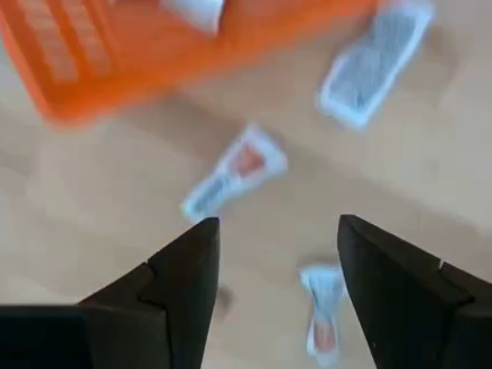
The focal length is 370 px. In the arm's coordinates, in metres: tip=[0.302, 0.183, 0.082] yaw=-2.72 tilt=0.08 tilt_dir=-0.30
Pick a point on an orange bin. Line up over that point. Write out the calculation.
Orange bin: pixel (83, 63)
Spot straight below the gripper: (272, 156)
Error right in the picture: about -0.081 m
Error up in the picture: about 0.045 m
Picture right, in the arm's axes = (cos(yaw), sin(yaw)) = (cos(-2.72), sin(-2.72)) = (-0.912, -0.409)
Picture up, in the arm's axes = (-sin(yaw), cos(yaw)) = (0.409, -0.912)
Move = error right * picture right + error up * picture up = -0.081 * (-0.912, -0.409) + 0.045 * (0.409, -0.912) = (0.092, -0.008) m
Goal = tip + move = (0.302, 0.183) + (0.092, -0.008) = (0.394, 0.175) m
Length of the move = sqrt(0.092^2 + (-0.008)^2) = 0.092 m
Lined up before moving (within 0.02 m)? 0.092 >= 0.02, so no
